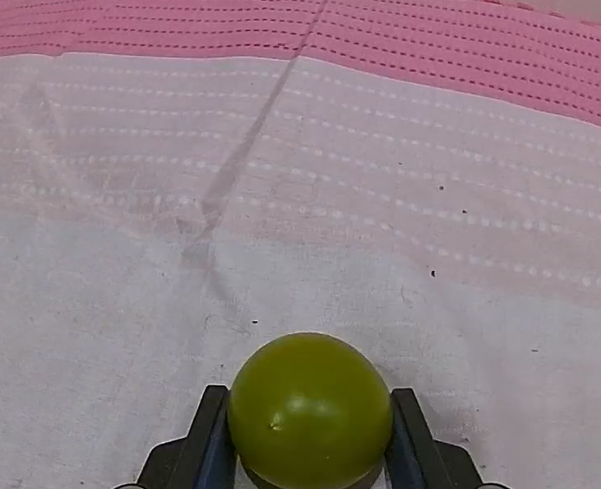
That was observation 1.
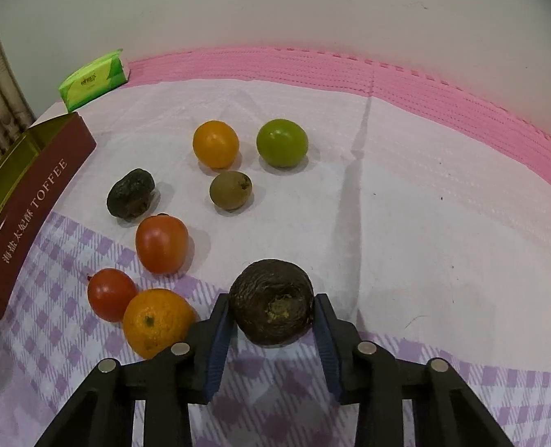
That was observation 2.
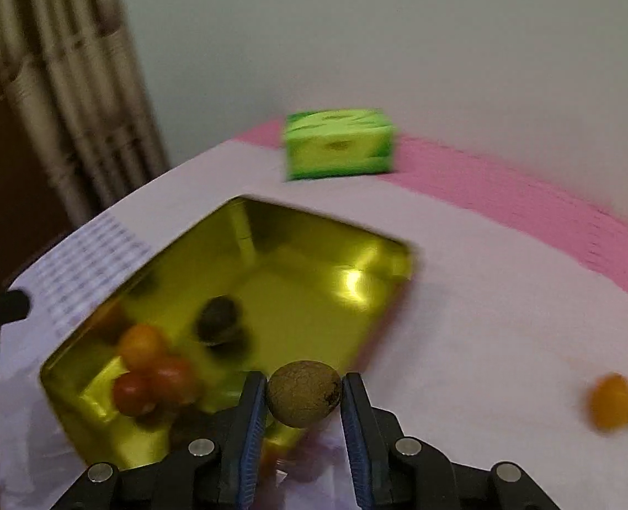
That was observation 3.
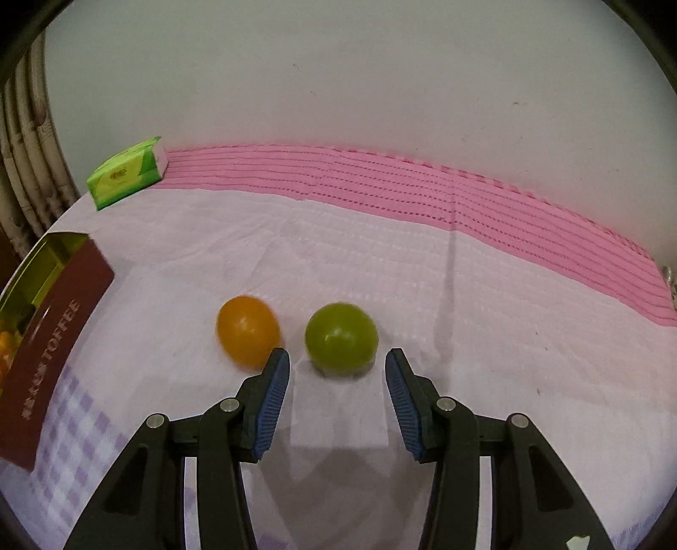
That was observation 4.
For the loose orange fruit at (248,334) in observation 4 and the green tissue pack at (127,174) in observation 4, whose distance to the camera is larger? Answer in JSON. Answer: {"estimate": "green tissue pack"}
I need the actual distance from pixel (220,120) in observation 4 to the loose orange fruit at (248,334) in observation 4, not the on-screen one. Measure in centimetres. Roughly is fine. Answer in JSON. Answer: {"estimate_cm": 41}
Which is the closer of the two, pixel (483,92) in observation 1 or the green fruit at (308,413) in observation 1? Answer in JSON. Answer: {"estimate": "green fruit at (308,413) in observation 1"}
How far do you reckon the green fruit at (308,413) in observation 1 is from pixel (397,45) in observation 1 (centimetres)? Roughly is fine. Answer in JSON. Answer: {"estimate_cm": 23}
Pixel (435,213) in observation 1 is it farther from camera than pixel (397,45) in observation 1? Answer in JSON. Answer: {"estimate": false}
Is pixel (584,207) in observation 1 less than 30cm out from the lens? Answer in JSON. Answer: {"estimate": true}
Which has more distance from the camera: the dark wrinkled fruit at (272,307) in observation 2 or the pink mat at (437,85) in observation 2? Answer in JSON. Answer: {"estimate": "pink mat"}
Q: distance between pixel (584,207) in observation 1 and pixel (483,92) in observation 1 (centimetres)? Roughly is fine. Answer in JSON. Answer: {"estimate_cm": 9}
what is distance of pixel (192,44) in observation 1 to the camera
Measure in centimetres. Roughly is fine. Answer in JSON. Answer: {"estimate_cm": 27}
